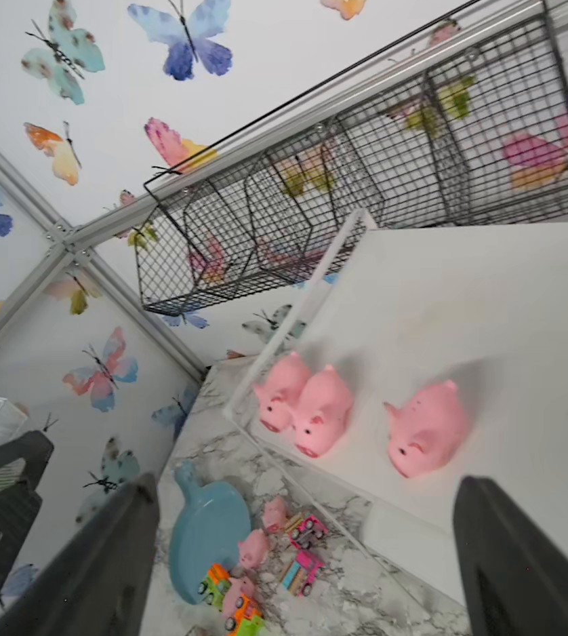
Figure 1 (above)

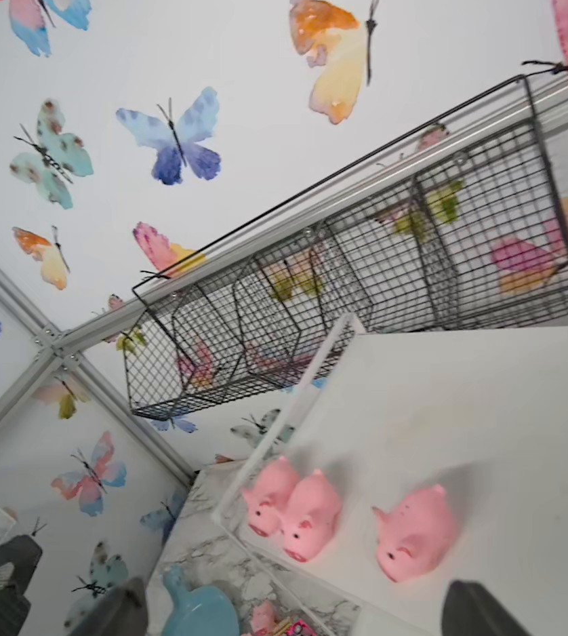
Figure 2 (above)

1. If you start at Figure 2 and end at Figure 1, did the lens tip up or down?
Down.
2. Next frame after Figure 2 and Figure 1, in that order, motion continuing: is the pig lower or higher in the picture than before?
Higher.
